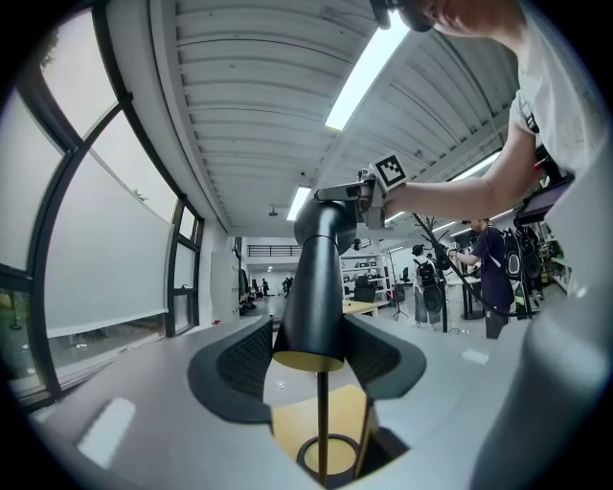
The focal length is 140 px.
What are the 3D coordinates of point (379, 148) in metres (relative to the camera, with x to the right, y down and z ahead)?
(1.085, -1.405, 1.771)

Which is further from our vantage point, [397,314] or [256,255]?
[256,255]

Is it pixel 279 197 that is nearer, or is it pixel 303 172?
pixel 303 172

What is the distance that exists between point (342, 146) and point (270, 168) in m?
1.15

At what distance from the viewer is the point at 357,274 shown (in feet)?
15.10

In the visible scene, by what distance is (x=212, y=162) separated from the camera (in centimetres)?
177.2

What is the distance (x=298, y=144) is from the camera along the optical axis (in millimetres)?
1707

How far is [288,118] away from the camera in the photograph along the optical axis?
133.4cm

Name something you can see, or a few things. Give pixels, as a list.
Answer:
- thin stem (323, 421)

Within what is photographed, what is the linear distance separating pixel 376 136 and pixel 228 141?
1.95 metres

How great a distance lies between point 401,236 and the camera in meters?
4.84

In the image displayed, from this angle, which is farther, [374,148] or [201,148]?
[374,148]

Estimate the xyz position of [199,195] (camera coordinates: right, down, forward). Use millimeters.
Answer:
(-1755, -804, 2023)

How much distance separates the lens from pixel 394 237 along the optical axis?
4809 millimetres

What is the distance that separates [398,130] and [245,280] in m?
4.85

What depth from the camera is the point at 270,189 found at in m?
2.61

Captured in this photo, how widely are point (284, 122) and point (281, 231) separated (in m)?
3.14

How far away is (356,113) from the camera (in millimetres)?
1134
